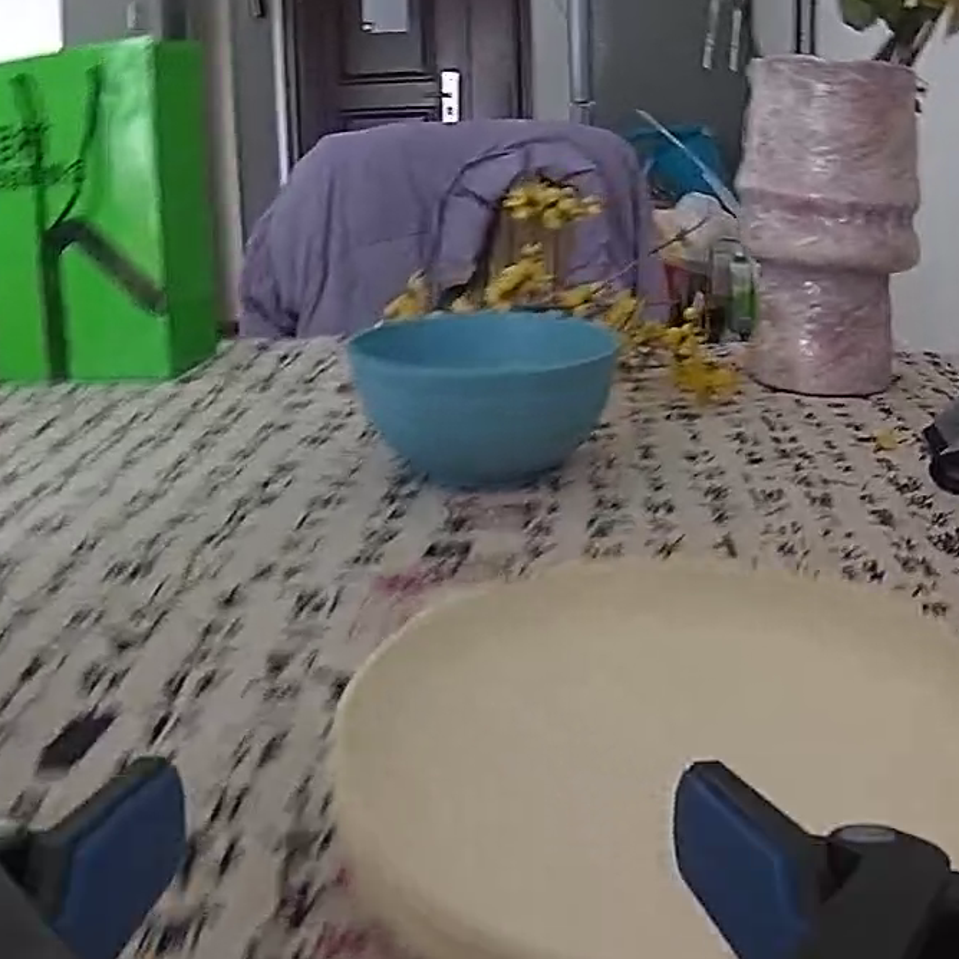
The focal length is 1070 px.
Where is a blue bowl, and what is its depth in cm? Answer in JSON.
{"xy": [481, 401], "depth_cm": 50.9}
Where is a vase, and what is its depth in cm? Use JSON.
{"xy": [831, 193], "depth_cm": 65.6}
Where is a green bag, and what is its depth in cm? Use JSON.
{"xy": [89, 141], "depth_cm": 75.1}
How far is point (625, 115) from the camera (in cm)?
306.4
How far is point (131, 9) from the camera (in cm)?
314.8
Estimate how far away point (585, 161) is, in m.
1.313
